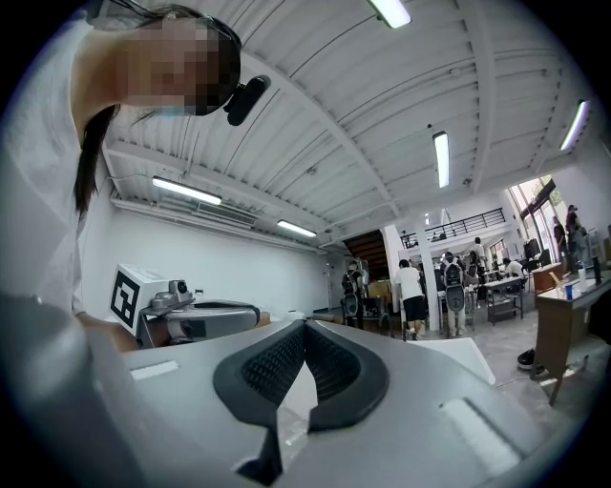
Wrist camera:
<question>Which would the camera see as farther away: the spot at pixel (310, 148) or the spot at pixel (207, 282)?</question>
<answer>the spot at pixel (207, 282)</answer>
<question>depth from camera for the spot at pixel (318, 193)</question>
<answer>8.8 feet</answer>
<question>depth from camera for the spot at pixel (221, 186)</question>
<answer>6.6 feet</answer>
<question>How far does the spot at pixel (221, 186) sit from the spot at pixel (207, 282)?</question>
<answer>7.0 feet</answer>
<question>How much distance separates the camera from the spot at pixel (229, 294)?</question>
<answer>10.3 feet</answer>
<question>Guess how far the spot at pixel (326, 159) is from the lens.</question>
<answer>6.2 feet</answer>
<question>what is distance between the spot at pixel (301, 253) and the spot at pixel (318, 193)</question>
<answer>8.9 feet</answer>
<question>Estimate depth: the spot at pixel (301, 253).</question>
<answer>16.6 feet</answer>
